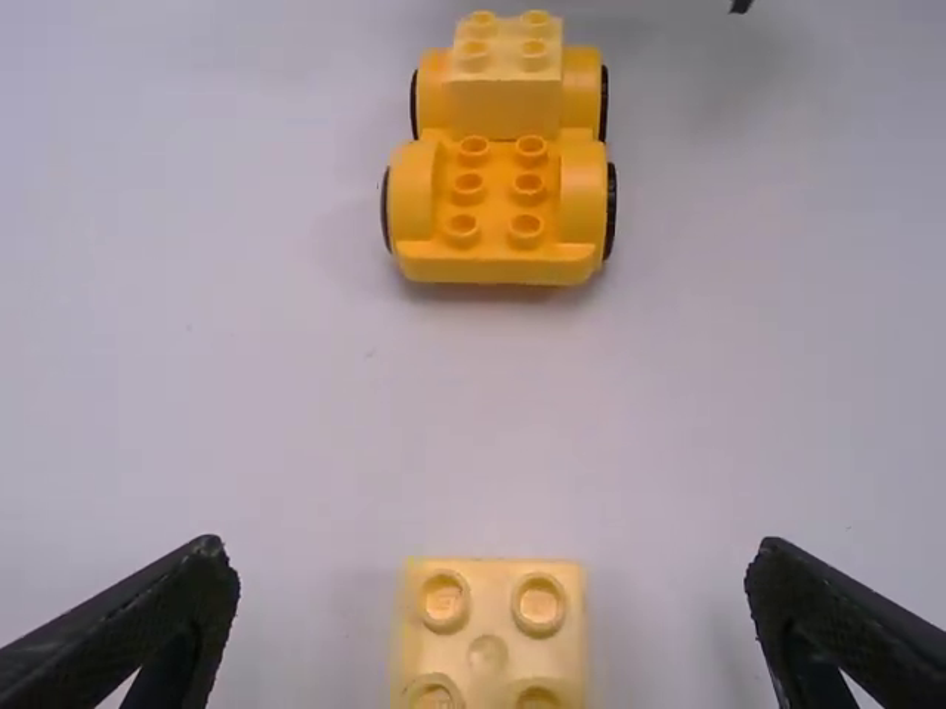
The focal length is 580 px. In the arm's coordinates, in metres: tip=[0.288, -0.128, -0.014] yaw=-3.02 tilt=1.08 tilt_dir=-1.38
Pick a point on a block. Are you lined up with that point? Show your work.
Block: at (495, 650)
Going straight down, the gripper lands at: (493, 581)
Gap right in the picture ~ 0.000 m
Gap up in the picture ~ -0.011 m
Picture right, in the arm's axes = (cos(yaw), sin(yaw)) = (cos(-3.02), sin(-3.02)) = (-0.993, -0.121)
Picture up, in the arm's axes = (-sin(yaw), cos(yaw)) = (0.121, -0.993)
Move = gap right * picture right + gap up * picture up = 0.000 * (-0.993, -0.121) + (-0.011) * (0.121, -0.993) = (-0.001, 0.011) m
Target = tip + move = (0.288, -0.128) + (-0.001, 0.011) = (0.287, -0.117) m
Distance to move = sqrt((-0.001)**2 + 0.011**2) = 0.011 m
Lined up (within 0.02 m)? 0.011 < 0.02, so yes
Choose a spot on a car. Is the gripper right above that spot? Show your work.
Car: at (501, 251)
Going straight down, the gripper lands at: (493, 581)
Gap right in the picture ~ 0.003 m
Gap up in the picture ~ 0.079 m
Picture right, in the arm's axes = (cos(yaw), sin(yaw)) = (cos(-3.02), sin(-3.02)) = (-0.993, -0.121)
Picture up, in the arm's axes = (-sin(yaw), cos(yaw)) = (0.121, -0.993)
Move = gap right * picture right + gap up * picture up = 0.003 * (-0.993, -0.121) + 0.079 * (0.121, -0.993) = (0.007, -0.079) m
Target = tip + move = (0.288, -0.128) + (0.007, -0.079) = (0.295, -0.207) m
Distance to move = sqrt(0.007**2 + (-0.079)**2) = 0.079 m
Lined up (within 0.02 m)? 0.079 >= 0.02, so no
